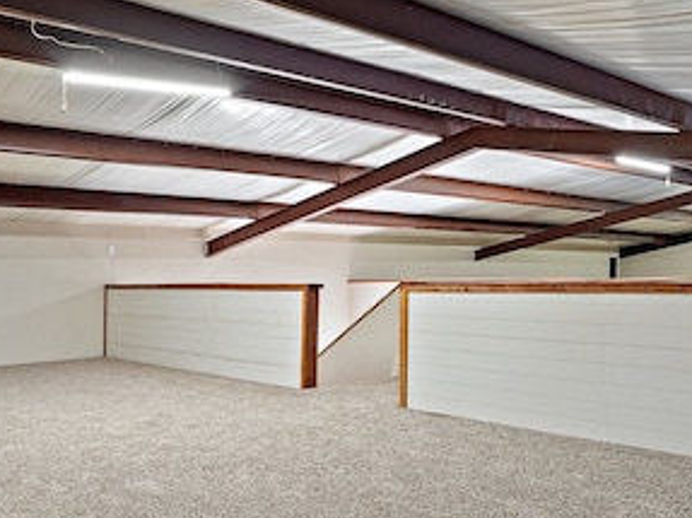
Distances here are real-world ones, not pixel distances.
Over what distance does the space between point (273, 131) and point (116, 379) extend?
2.62 m

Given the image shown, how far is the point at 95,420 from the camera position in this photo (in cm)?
468

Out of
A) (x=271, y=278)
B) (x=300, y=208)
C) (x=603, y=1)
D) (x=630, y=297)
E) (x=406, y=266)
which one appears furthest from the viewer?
(x=406, y=266)

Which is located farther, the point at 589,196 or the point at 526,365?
the point at 589,196

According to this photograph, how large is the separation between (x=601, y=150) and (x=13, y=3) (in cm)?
354

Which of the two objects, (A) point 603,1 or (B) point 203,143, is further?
(B) point 203,143

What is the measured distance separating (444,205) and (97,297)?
14.2 ft

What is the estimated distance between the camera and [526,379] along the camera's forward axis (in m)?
4.75

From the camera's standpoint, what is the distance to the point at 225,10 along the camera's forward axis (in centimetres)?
335

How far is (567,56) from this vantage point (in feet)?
13.4

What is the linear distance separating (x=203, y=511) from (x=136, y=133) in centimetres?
324

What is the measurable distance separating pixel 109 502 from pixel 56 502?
22 cm

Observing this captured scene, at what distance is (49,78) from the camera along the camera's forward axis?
418 centimetres

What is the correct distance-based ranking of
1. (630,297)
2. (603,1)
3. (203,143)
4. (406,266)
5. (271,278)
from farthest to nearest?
(406,266), (271,278), (203,143), (630,297), (603,1)

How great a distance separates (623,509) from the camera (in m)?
3.14

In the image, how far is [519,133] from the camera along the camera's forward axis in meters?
5.32

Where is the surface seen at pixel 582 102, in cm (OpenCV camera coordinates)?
(133, -90, 450)

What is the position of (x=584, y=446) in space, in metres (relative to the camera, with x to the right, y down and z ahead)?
(1.27, 1.02, 4.25)

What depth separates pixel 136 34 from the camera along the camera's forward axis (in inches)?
129

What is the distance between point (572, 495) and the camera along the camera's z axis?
3.32 m

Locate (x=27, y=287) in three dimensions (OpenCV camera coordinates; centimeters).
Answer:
(-332, 30, 766)

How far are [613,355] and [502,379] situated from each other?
0.71 metres
